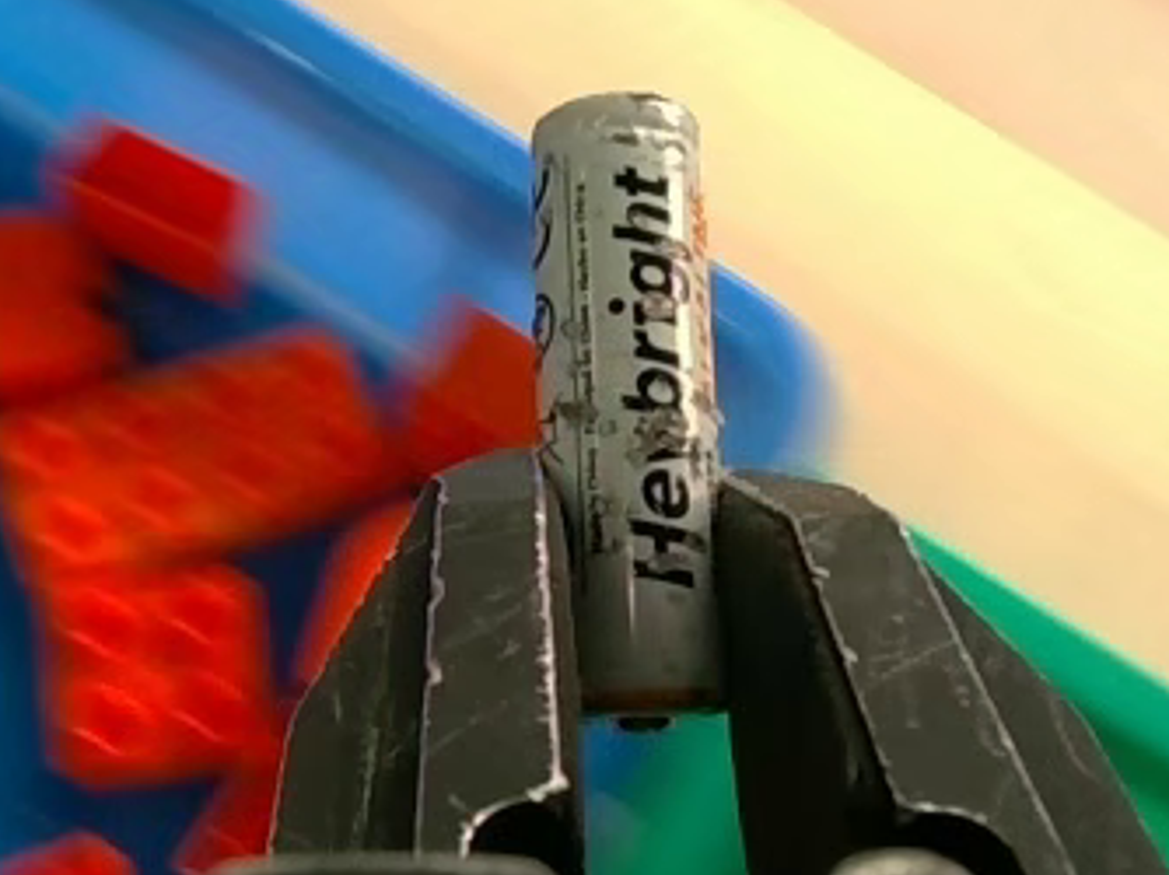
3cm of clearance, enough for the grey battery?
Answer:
Yep.
